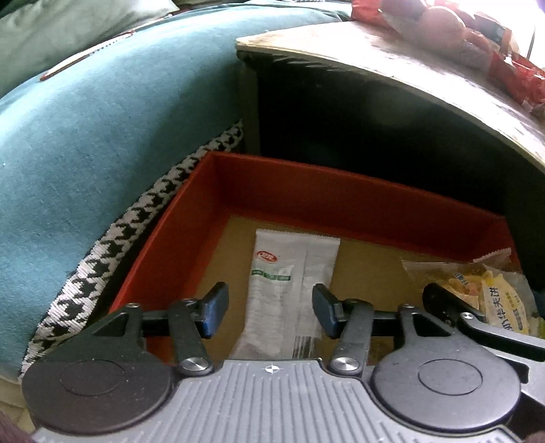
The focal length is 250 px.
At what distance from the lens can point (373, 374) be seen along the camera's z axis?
0.190 ft

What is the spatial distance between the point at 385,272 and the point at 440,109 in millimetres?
138

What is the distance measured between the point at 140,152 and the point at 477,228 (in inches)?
11.05

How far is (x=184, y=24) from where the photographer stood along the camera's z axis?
26.9 cm

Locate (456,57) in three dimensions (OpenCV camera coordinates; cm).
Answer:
(28.4, -27.9, 24.7)

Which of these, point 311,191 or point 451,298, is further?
point 311,191

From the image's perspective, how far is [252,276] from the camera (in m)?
0.20

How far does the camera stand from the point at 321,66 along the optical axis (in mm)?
163

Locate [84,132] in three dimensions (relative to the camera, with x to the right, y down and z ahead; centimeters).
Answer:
(-12.0, -6.8, 12.4)

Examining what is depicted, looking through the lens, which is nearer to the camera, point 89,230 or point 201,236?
point 89,230

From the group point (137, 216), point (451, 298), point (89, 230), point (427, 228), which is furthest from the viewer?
point (427, 228)

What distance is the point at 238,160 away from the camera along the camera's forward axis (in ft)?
0.68

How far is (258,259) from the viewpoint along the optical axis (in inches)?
8.04

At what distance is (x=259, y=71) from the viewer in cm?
20.7

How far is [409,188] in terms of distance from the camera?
7.09 inches

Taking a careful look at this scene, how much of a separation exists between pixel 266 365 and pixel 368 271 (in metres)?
0.16

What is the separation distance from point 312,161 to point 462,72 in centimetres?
24.4

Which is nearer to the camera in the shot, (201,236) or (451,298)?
(451,298)

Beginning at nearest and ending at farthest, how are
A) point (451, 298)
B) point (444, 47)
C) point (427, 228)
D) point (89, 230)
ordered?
point (451, 298), point (89, 230), point (427, 228), point (444, 47)

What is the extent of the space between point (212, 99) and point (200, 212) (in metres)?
0.10

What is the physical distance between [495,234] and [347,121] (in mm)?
168

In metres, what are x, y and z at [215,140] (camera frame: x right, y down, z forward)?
(-0.051, -0.088, 0.219)

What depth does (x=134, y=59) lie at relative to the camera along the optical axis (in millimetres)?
155
